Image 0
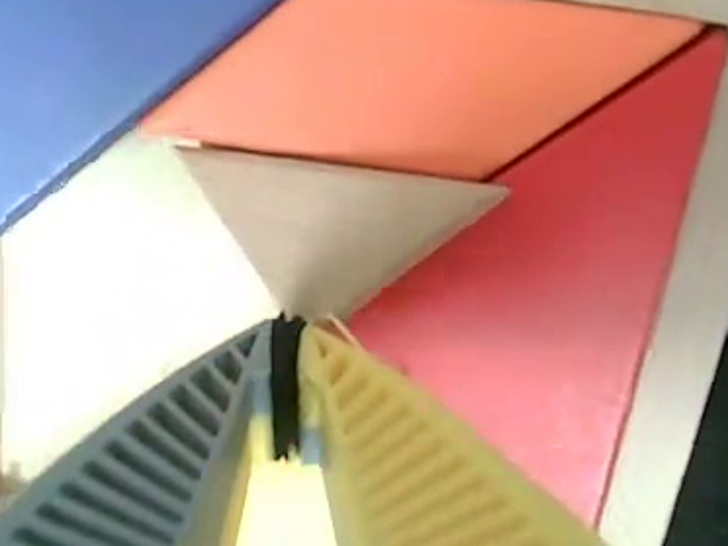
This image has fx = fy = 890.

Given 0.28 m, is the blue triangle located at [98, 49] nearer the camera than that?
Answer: yes
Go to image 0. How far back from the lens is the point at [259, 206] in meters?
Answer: 0.129 m
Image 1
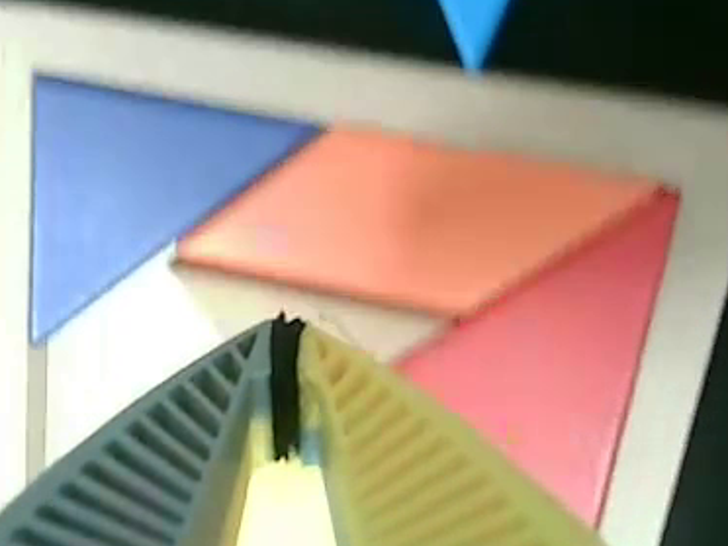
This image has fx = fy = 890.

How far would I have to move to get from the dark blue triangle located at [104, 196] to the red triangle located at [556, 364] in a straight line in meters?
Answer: 0.078 m
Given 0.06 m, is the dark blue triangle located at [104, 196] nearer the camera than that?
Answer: no
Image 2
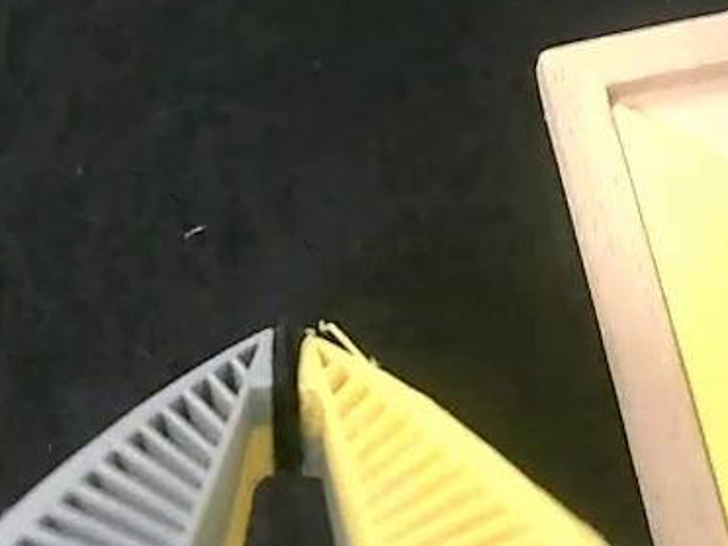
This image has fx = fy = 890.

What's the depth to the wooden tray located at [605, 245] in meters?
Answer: 0.160 m
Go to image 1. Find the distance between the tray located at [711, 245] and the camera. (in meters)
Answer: 0.132 m
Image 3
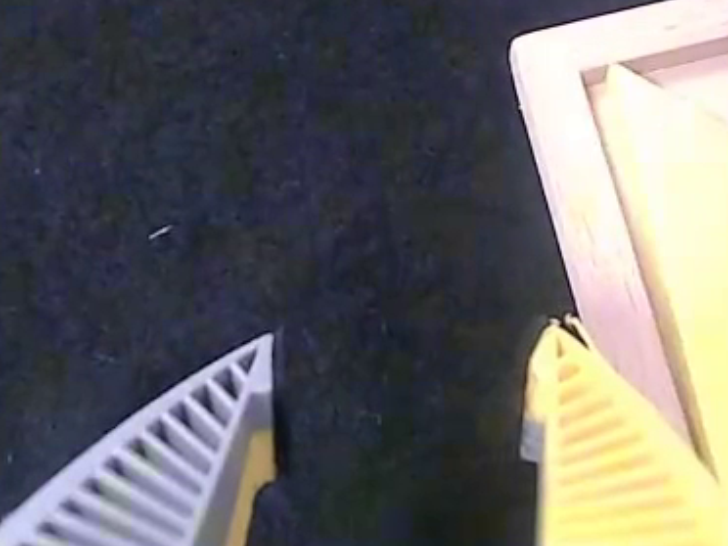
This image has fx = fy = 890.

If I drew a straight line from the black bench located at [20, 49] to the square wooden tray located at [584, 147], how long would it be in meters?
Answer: 0.111 m
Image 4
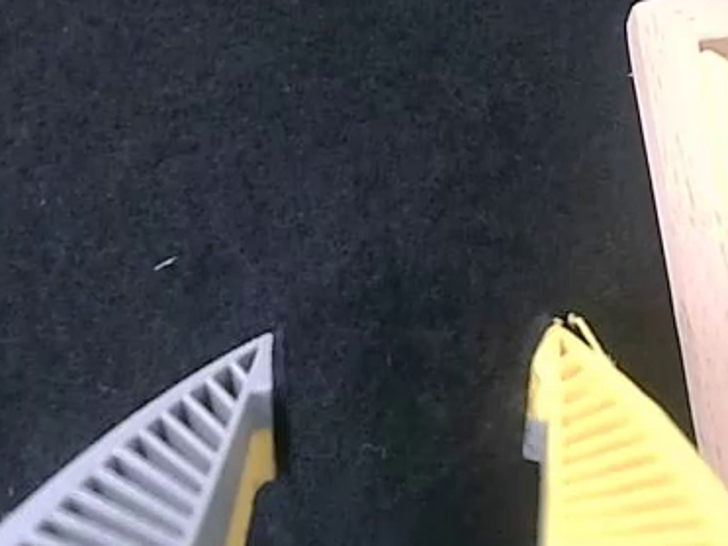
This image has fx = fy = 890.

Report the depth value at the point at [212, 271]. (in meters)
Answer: 0.161 m
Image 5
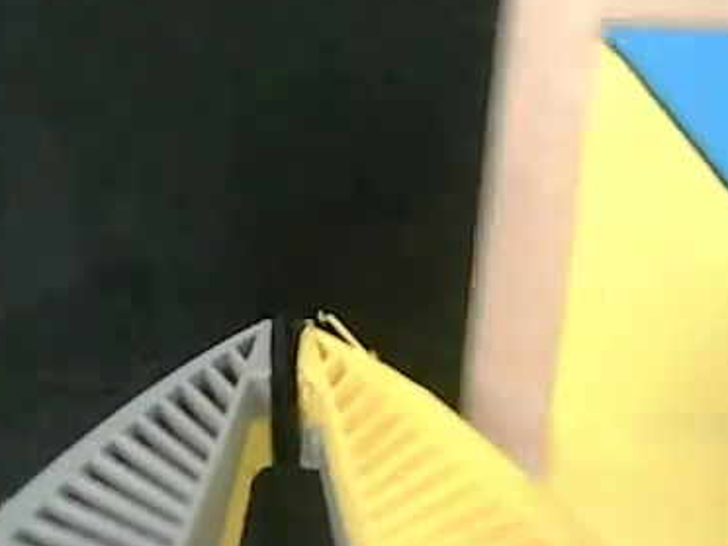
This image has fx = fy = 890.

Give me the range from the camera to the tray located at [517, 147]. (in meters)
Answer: 0.118 m
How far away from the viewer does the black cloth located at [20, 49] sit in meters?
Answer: 0.111 m
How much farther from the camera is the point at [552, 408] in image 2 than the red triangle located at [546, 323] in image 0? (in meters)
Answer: 0.028 m
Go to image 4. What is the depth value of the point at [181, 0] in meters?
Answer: 0.178 m
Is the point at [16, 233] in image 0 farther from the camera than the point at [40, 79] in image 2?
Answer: no
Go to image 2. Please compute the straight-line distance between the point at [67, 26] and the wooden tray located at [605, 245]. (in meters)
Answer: 0.117 m
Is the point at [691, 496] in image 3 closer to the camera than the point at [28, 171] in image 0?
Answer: yes
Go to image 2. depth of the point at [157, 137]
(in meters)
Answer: 0.174 m
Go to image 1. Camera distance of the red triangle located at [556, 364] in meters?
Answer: 0.143 m
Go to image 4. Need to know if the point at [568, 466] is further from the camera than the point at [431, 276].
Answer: no
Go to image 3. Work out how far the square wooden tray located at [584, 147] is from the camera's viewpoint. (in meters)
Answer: 0.157 m
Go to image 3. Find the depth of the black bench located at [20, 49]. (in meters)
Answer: 0.174 m
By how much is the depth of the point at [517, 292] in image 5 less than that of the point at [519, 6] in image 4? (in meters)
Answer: 0.049 m
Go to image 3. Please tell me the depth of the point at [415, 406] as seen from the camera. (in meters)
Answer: 0.152 m
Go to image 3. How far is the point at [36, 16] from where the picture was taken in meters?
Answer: 0.176 m
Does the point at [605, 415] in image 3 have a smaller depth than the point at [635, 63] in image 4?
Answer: yes
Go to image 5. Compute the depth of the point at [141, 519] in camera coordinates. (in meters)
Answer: 0.091 m
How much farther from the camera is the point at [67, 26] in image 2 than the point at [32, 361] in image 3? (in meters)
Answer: 0.024 m
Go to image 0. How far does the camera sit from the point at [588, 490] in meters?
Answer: 0.137 m
